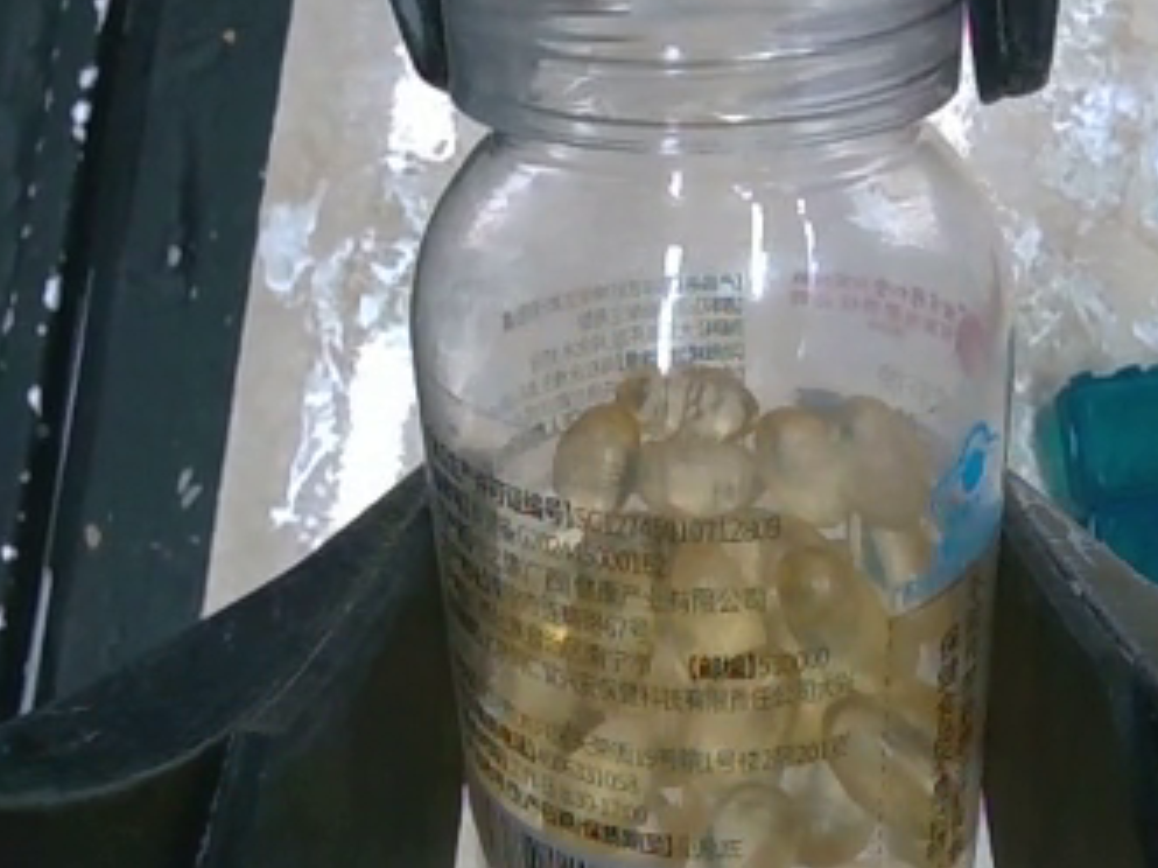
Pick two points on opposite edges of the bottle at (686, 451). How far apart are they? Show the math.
Physical span ≈ 4.7 cm
Endpoints: (428, 451), (1002, 451)
Span in pixels = 1002 - 428 = 574 px
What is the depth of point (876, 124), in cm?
9.8
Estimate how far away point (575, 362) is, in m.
0.101
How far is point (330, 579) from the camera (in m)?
0.107
